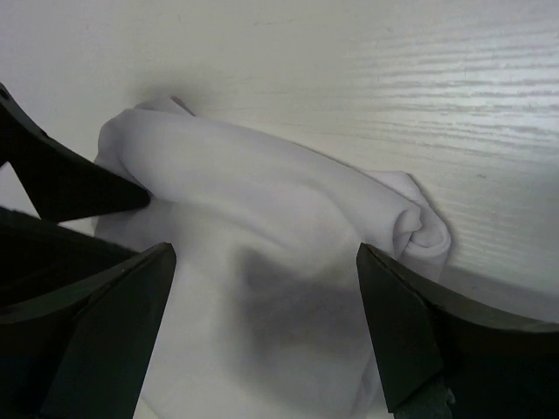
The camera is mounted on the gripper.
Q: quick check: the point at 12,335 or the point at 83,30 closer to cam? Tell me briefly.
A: That would be the point at 12,335.
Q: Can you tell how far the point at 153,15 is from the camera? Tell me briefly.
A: That's 257 millimeters.
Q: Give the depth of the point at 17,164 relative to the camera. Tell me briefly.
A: I'd estimate 229 millimeters.
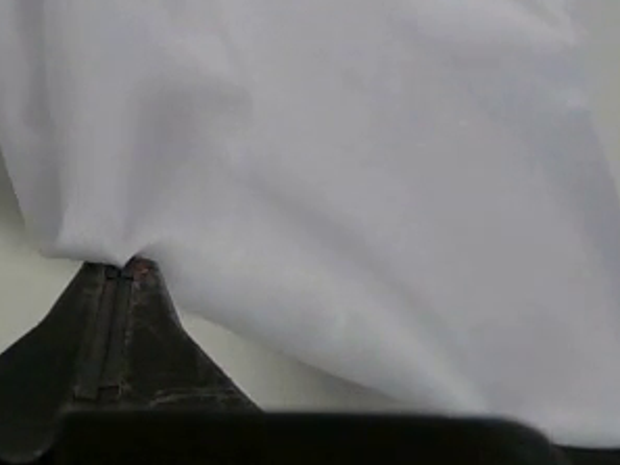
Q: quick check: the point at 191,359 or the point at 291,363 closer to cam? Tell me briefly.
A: That would be the point at 191,359.
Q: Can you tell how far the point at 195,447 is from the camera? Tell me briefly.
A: That's 34 millimeters.
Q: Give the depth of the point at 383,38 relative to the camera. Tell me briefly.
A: I'd estimate 291 millimeters.
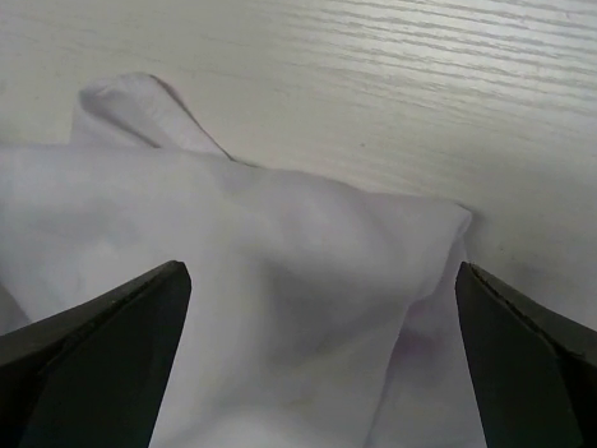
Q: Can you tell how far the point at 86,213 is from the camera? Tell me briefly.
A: That's 256 millimeters.
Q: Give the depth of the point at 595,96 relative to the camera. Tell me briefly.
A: I'd estimate 179 millimeters.
